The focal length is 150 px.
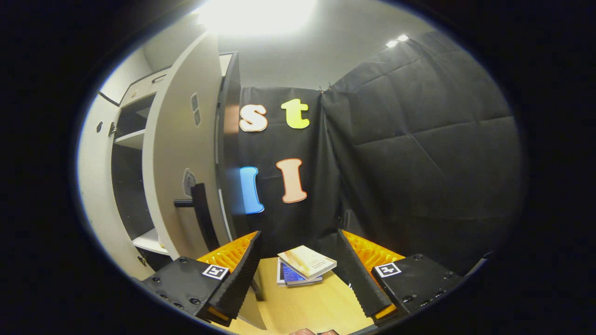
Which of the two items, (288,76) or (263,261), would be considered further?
(288,76)

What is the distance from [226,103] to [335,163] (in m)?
0.774

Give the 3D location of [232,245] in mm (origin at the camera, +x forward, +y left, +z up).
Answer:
(106, 58, -75)

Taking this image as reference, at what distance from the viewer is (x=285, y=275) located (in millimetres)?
504

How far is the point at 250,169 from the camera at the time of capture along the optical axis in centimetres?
76.2

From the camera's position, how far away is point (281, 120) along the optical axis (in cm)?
93.1

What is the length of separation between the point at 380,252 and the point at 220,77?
51.0 cm

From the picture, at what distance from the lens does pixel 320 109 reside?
1045 mm

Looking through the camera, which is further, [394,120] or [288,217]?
[288,217]

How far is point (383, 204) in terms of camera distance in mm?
603

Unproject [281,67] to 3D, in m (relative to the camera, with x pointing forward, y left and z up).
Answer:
(1.016, 0.155, 1.057)

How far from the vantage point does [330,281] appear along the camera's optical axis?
0.490 metres

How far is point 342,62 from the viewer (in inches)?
36.87

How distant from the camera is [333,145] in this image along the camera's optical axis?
37.81 inches

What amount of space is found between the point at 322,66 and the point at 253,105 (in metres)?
0.841

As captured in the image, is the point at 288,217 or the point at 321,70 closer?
the point at 288,217

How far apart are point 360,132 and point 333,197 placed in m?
0.483
